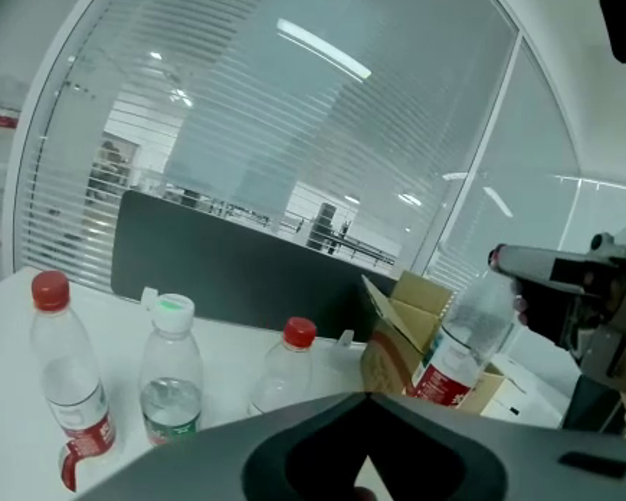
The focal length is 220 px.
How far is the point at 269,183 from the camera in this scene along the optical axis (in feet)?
1.848

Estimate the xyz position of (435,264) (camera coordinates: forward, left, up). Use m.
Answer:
(0.685, -0.429, -0.040)

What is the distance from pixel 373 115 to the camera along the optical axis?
1.845ft

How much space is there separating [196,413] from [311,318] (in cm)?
44.1

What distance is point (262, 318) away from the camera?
1.835ft

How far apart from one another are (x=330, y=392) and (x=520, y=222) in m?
1.184

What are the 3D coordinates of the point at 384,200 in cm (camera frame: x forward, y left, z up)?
(63.4, -21.3, 15.6)

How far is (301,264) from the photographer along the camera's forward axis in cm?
55.2

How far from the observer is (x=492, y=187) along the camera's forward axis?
0.697 metres

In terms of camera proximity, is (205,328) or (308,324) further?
(205,328)

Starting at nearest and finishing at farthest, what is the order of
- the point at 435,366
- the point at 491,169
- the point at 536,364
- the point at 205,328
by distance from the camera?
the point at 435,366
the point at 205,328
the point at 491,169
the point at 536,364

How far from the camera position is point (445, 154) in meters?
0.633

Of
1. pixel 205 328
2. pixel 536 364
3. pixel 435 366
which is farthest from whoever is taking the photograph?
pixel 536 364

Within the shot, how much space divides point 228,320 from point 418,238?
639 mm

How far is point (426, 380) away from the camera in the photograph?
0.180 m

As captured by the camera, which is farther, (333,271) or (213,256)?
(333,271)

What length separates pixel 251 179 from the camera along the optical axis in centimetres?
55.0

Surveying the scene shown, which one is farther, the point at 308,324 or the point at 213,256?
the point at 213,256

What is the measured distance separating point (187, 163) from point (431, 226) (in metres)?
0.743

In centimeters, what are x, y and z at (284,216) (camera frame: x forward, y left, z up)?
(59.1, 7.7, 9.0)

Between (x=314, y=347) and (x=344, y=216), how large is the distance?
381 mm

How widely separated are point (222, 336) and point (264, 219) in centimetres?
30.5

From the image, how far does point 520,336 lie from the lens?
1.074 m
